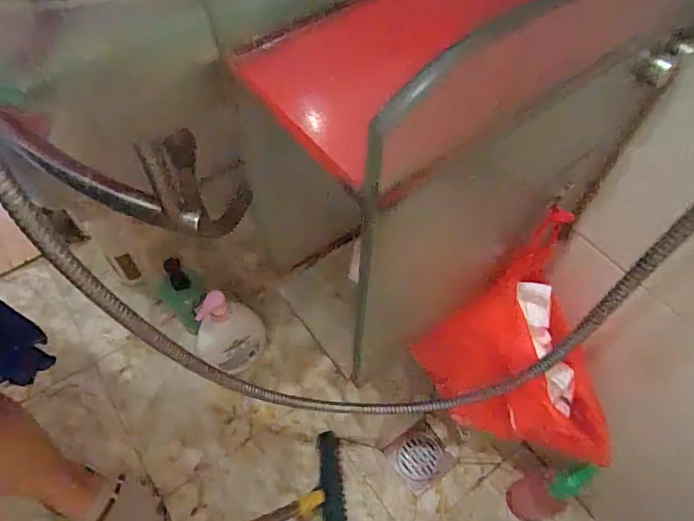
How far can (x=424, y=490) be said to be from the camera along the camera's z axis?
85.8cm

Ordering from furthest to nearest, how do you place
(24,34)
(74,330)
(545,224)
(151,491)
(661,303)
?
(74,330) → (151,491) → (661,303) → (545,224) → (24,34)

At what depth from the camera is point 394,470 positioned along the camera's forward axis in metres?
0.869

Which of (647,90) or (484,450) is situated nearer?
(647,90)

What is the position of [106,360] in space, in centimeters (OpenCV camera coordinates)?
(-47.6, 19.7, 95.7)

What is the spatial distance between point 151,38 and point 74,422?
0.824 meters

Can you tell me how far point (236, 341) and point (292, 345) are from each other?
0.200m

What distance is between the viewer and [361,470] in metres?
0.863

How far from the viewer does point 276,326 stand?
1031mm

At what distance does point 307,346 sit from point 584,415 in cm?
58.8

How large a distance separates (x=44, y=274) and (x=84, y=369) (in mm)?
291

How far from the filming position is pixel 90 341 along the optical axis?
0.966 metres

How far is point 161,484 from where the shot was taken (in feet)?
2.736

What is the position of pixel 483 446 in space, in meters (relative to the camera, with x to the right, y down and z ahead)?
(0.254, 0.345, 0.899)

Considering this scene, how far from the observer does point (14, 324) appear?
0.567 m

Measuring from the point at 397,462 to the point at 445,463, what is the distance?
0.294ft

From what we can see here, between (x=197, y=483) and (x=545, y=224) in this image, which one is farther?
(x=197, y=483)

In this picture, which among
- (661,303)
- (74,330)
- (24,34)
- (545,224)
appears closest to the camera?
(24,34)

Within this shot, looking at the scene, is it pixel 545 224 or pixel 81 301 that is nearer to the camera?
pixel 545 224

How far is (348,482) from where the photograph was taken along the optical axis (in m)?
0.851

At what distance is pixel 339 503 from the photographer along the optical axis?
0.833 meters

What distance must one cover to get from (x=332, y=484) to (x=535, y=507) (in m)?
0.338

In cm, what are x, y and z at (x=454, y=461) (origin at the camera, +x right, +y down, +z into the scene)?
(19.7, 36.7, 88.4)
